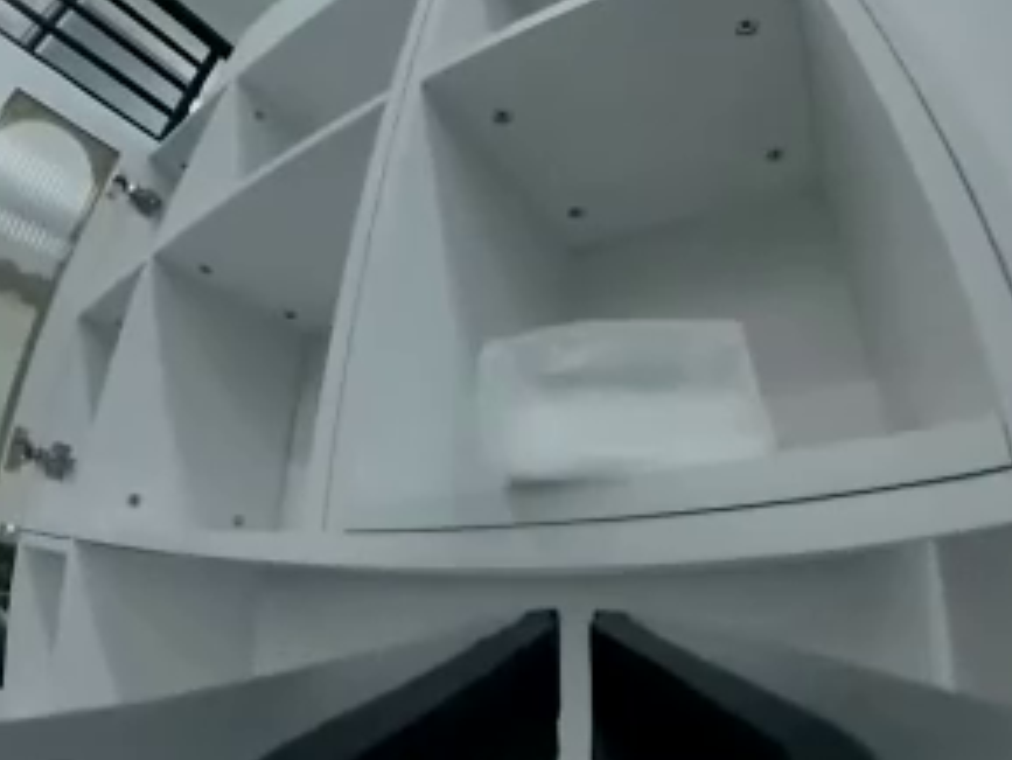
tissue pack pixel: (621,408)
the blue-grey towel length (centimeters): not visible
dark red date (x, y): dark red date not visible
